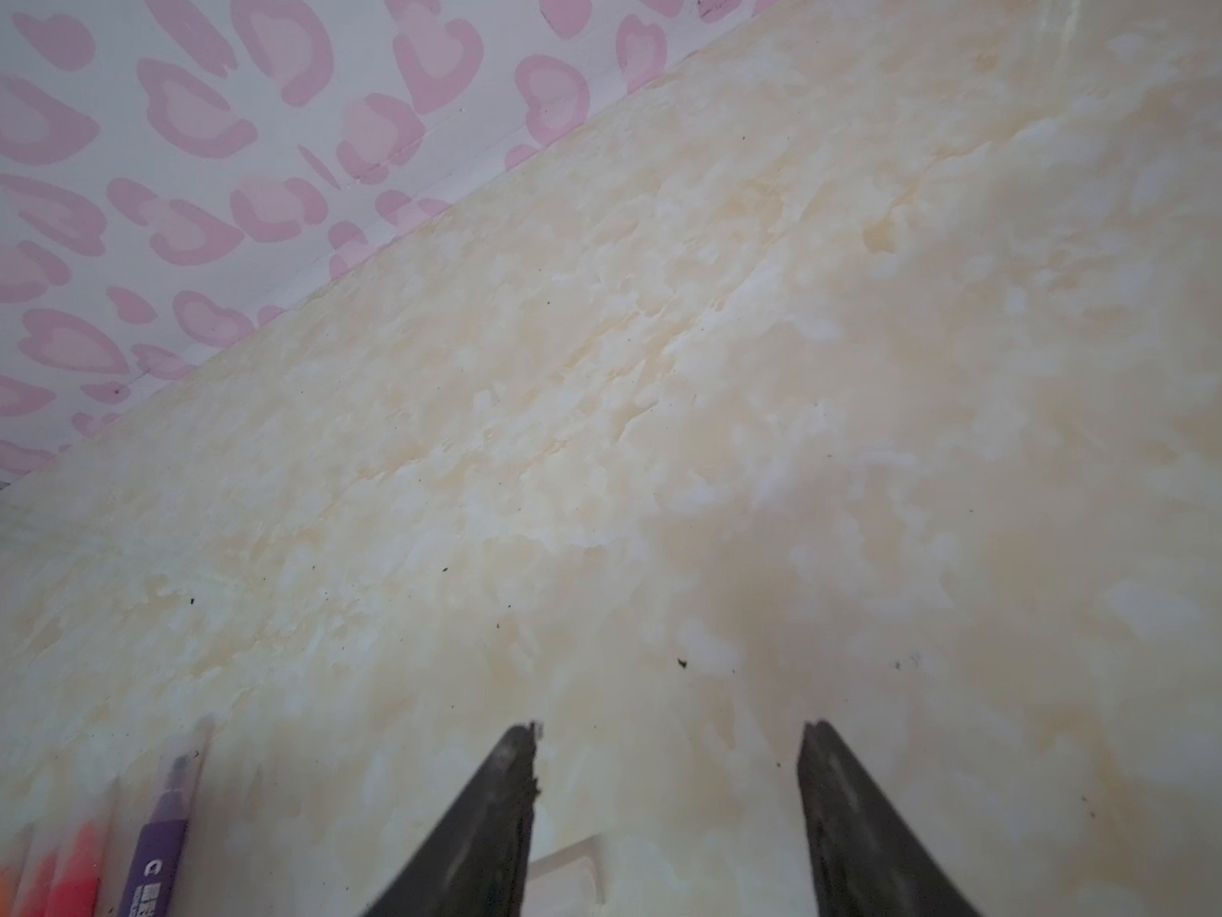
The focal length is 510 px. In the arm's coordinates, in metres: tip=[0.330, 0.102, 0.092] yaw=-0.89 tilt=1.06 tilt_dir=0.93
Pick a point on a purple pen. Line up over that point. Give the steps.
Purple pen: at (160, 838)
Going straight down, the gripper lands at: (767, 769)
Offset right in the image ~ -0.278 m
Offset up in the image ~ -0.022 m
Image right, in the arm's axes = (cos(yaw), sin(yaw)) = (cos(-0.89), sin(-0.89)) = (0.629, -0.777)
Image up, in the arm's axes = (-sin(yaw), cos(yaw)) = (0.777, 0.629)
Move = offset right * image right + offset up * image up = -0.278 * (0.629, -0.777) + (-0.022) * (0.777, 0.629) = (-0.192, 0.202) m
Target = tip + move = (0.330, 0.102) + (-0.192, 0.202) = (0.138, 0.304) m
Distance to move = sqrt((-0.192)**2 + 0.202**2) = 0.279 m
Lined up before moving (within 0.02 m)? 0.279 >= 0.02, so no
